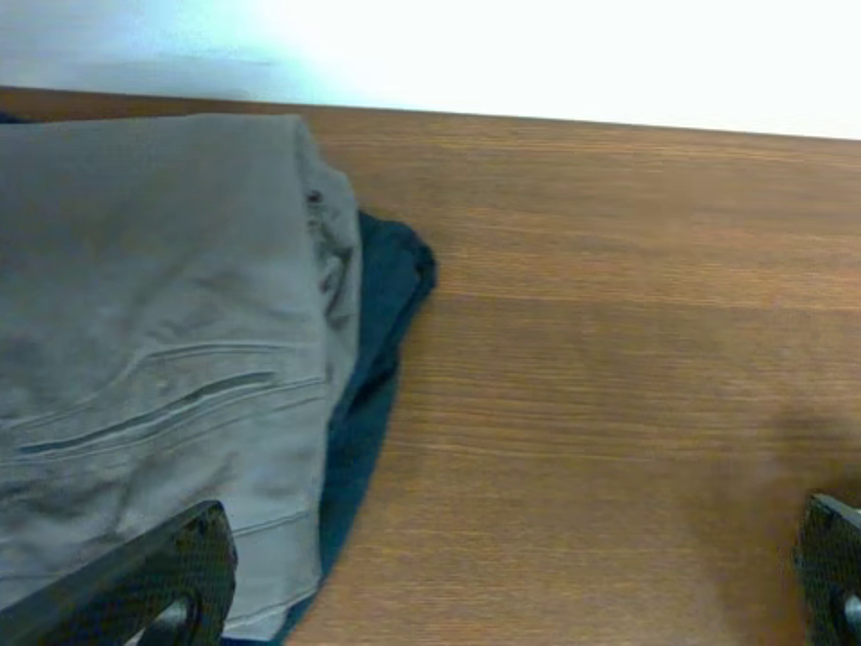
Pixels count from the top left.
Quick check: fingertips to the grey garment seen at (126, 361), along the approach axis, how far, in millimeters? About 168 millimeters along the axis.
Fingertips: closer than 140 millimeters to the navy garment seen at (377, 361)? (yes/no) no
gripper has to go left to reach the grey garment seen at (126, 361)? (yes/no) yes
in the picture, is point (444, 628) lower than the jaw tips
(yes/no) Yes.
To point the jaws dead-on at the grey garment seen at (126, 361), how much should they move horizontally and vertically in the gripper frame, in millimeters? It's 187 millimeters to the left and 65 millimeters down in the gripper's frame.
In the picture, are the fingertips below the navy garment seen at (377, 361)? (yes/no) Yes.
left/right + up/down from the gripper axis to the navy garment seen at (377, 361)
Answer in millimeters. The in-plane displacement from the gripper axis to the navy garment seen at (377, 361) amounts to 83 millimeters to the left and 98 millimeters down.
